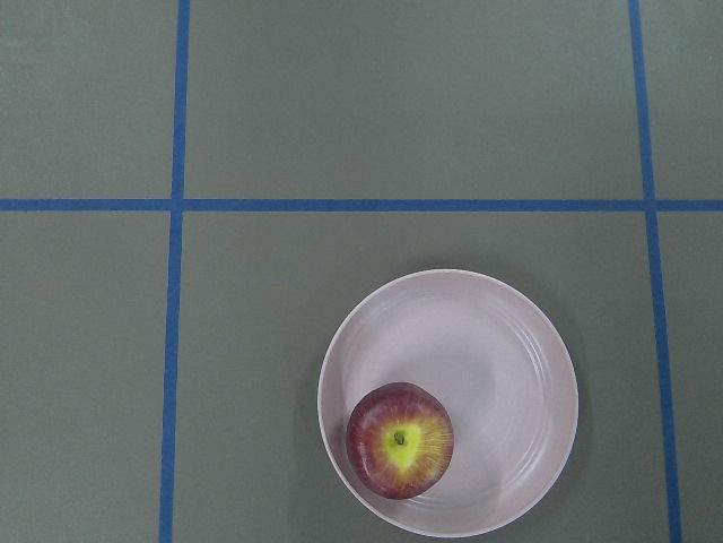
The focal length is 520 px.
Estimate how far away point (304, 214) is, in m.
0.44
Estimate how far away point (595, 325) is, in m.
0.44
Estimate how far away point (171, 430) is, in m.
0.42
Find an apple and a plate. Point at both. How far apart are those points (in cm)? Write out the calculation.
Apple: at (400, 438), depth: about 35.3 cm
Plate: at (455, 333), depth: about 42.8 cm
Difference in the image plane: about 8.0 cm
Depth difference = 42.8 - 35.3 = 7.5 cm
Straight-line distance = sqrt(difference in the image plane^2 + depth difference^2) = sqrt(8.0^2 + 7.5^2) = 11.0 cm
